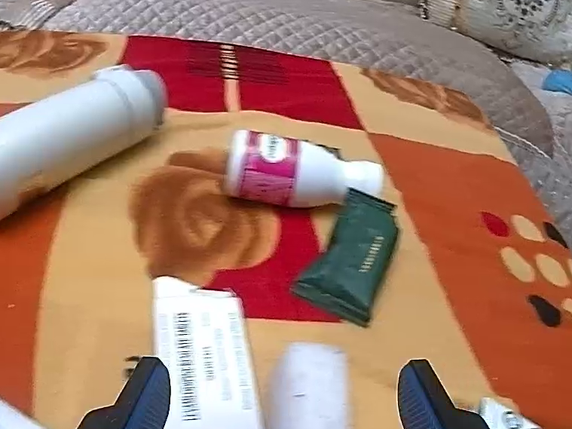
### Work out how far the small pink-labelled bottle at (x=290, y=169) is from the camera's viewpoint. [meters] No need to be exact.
~0.31 m

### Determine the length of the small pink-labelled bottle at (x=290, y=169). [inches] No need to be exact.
~4 in

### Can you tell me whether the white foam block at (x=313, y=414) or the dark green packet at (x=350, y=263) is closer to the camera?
The white foam block

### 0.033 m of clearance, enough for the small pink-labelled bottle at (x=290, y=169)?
Nope

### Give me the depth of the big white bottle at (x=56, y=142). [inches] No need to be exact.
~11 in

